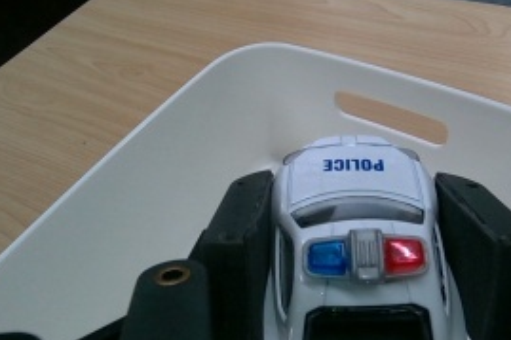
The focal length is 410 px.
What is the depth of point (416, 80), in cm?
21.1
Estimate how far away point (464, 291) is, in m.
0.08
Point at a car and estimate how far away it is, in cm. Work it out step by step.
Pixel: (365, 333)
Edges: (270, 272), (449, 272)
Apparent span = 449 - 270 = 179 px
Actual span ≈ 3.5 cm
Distance from the camera = focal length * actual span / apparent span = 410 * 3.5 / 179 = 8.0 cm
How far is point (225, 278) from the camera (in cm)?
7.0
